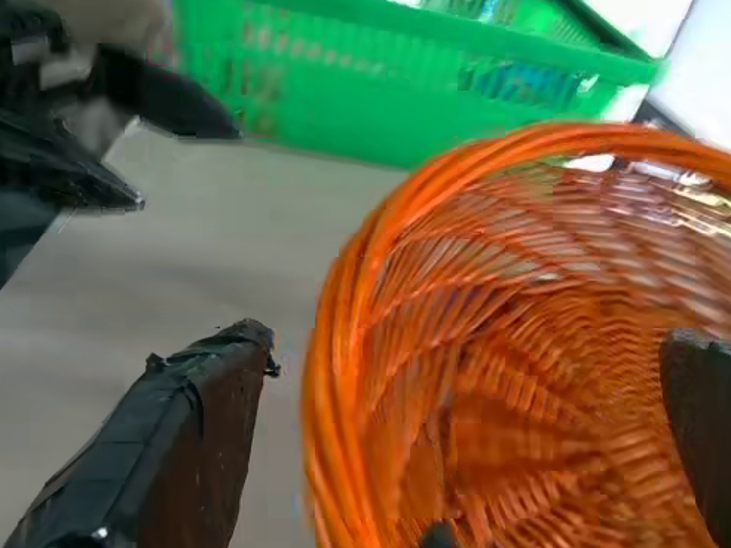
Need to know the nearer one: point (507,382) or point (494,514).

point (494,514)

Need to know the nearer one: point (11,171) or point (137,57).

point (11,171)

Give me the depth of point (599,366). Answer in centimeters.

24.2

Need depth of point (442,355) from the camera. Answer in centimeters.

22.3

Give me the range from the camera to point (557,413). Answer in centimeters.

23.1

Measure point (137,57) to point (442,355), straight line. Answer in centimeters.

17.9

